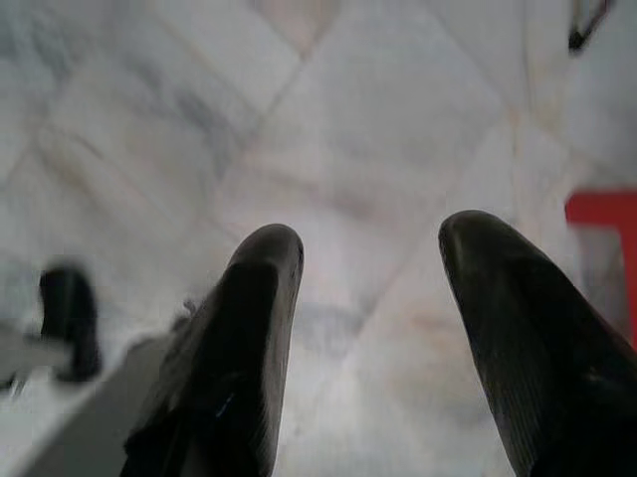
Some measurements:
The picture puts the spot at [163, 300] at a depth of 24 inches.
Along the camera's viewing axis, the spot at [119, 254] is 24 inches out.
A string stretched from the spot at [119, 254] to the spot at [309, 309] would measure 12 inches.
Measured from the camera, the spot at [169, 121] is 24 inches away.
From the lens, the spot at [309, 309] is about 25 inches away.
